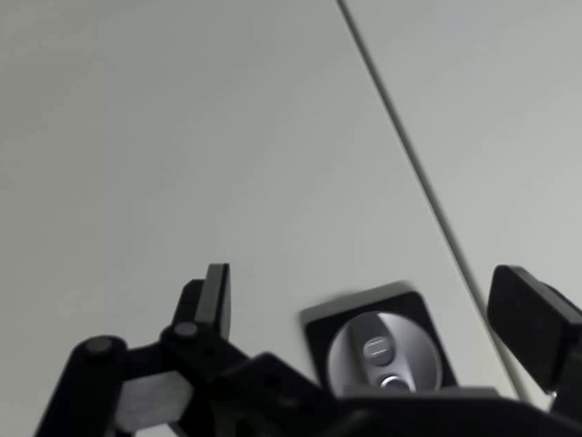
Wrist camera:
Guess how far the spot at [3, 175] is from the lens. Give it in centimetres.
Around 39.1 centimetres

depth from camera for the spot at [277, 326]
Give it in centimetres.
Around 32.9 centimetres

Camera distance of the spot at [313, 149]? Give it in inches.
Around 15.1 inches

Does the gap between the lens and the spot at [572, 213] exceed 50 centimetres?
No

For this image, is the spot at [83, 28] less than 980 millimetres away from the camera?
Yes

